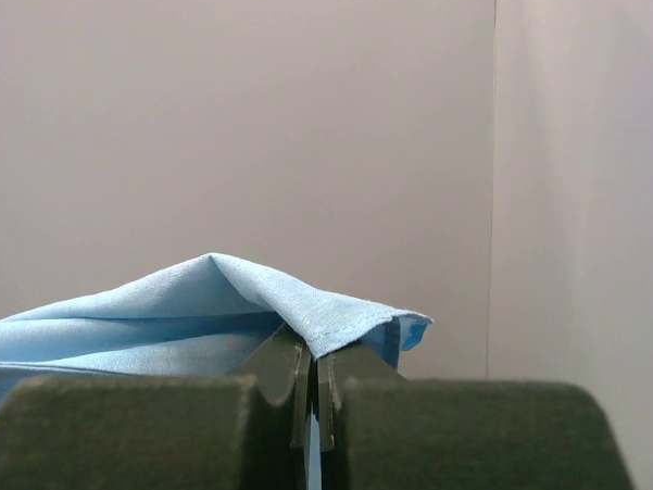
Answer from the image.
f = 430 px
Operator: Compared with the spot at (153, 245), is the spot at (171, 39) closer to the camera?
Robot: Yes.
Operator: what is distance of the spot at (427, 112) to the camera
Round it.
Robot: Roughly 0.67 m.
Operator: What's the depth to the spot at (193, 176)? Round it.
Robot: Roughly 0.68 m.
Operator: What depth would a depth sensor at the camera report for the spot at (103, 107)? Round it.
Robot: Roughly 0.63 m.
Operator: Is the spot at (427, 50) less than 0.4 m from the camera?
Robot: No.
Operator: how far away is the spot at (443, 143) from the camera in this shot
Round it.
Robot: Roughly 0.69 m.
Operator: Based on this photo, what's the distance between the spot at (427, 112) and the spot at (103, 107)? Round it.
Robot: Roughly 0.49 m.
